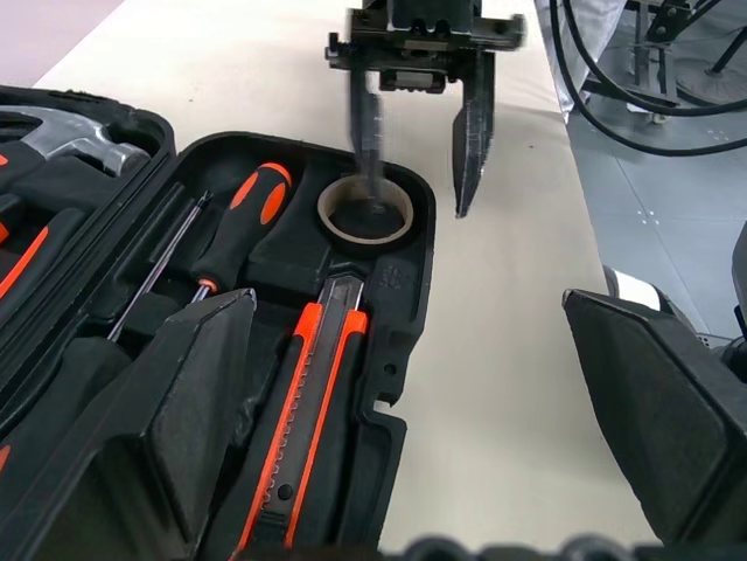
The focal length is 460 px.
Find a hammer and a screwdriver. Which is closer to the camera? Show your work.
Hammer: at (65, 133), depth ~ 25.3 cm
Screwdriver: at (252, 213), depth ~ 22.8 cm
Depths: 22.8 < 25.3
Closer: screwdriver
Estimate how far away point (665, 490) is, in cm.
7.0
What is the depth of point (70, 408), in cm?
16.0
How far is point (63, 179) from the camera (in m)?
0.229
